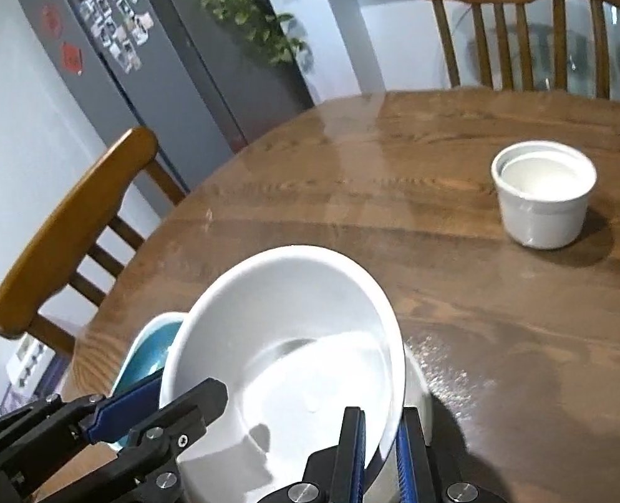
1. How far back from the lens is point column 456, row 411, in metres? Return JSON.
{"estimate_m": 0.215}
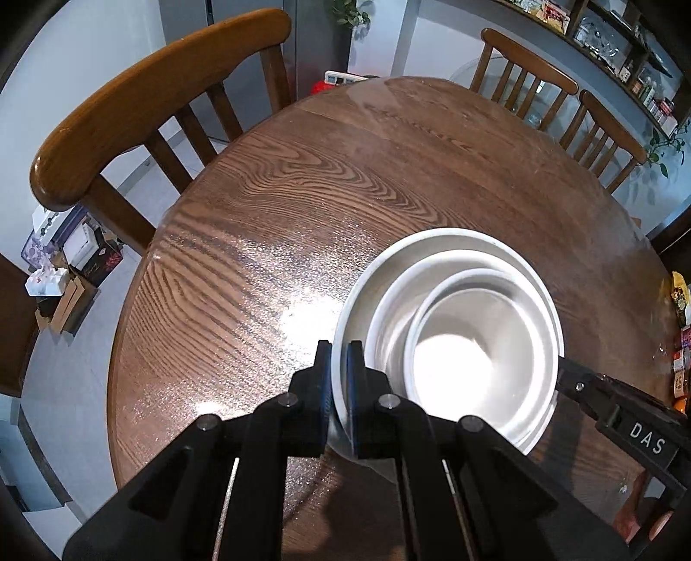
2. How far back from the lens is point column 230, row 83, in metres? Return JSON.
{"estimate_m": 0.868}
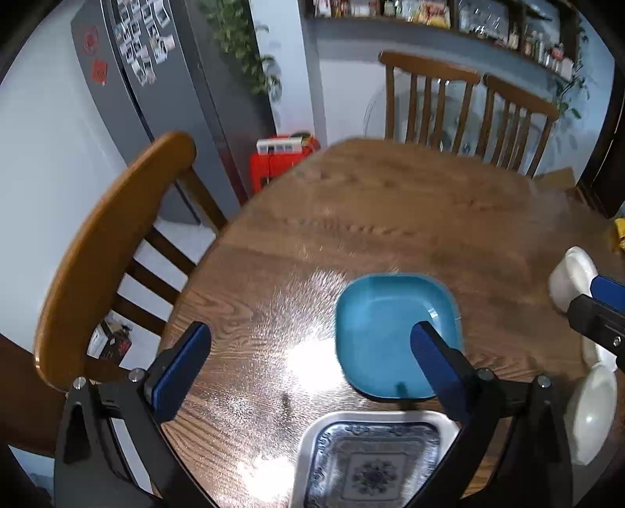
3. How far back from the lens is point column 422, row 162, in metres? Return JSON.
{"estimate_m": 0.385}
